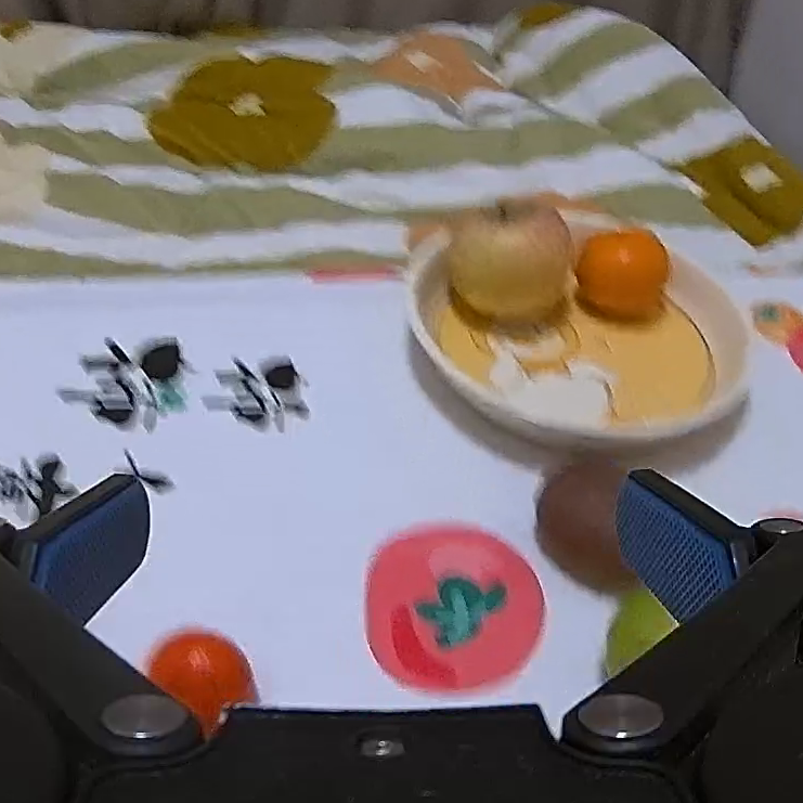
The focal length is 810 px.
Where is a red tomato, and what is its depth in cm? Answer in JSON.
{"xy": [450, 597], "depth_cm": 32.2}
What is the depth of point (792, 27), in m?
1.289
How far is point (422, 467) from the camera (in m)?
0.382
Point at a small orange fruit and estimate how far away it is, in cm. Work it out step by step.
Position in the image: (619, 274)
Endpoints: (622, 229), (622, 318)
Size in the image = 318 − 229 = 89 px
Actual size ≈ 5.3 cm
Distance = focal length × actual size ÷ size in the image = 810 × 5.3 ÷ 89 = 48.2 cm
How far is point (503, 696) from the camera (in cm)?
28.5
